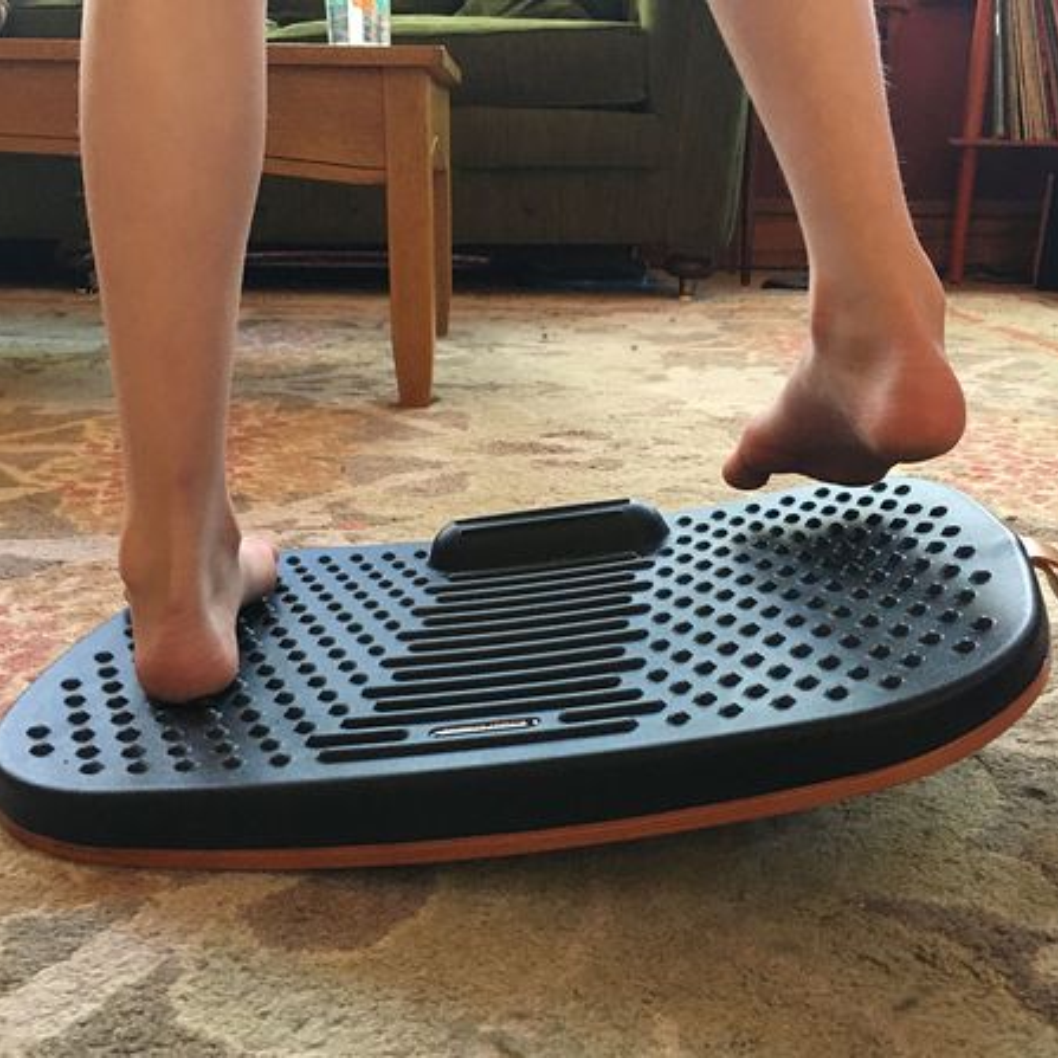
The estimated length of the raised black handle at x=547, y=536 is 0.5 feet.
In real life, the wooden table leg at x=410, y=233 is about 1.2 feet long.
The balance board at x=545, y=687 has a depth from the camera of 3.8 feet.
